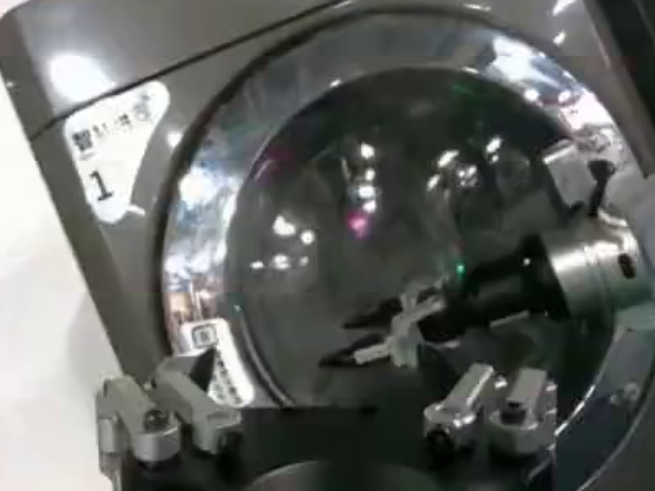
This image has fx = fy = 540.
At which pixel can you see a door, and how far away, in mm? Answer: 409,235, 667mm
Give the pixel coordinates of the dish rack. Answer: The camera can't see the dish rack from here.
